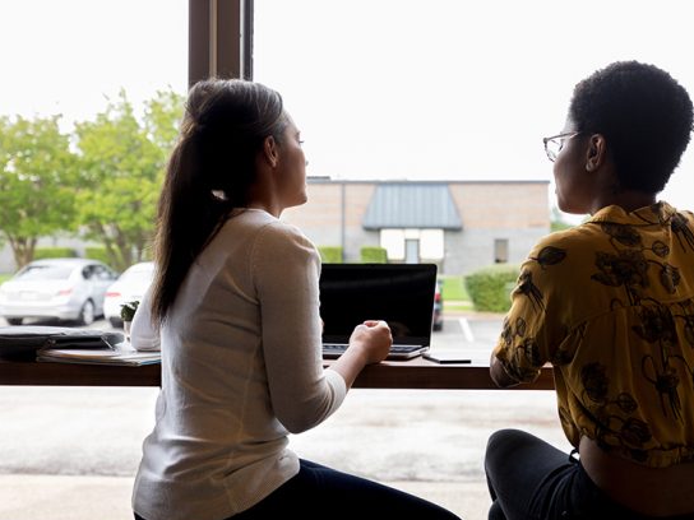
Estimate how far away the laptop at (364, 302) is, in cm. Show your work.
Edge pixels: (319, 310), (434, 310)
True size: about 28.4 cm
Size in pixels = 434 - 319 = 115 px
Focal length: about 790 px
Depth = focal length * true size / size in pixels = 790 * 28.4 / 115 = 195.1 cm
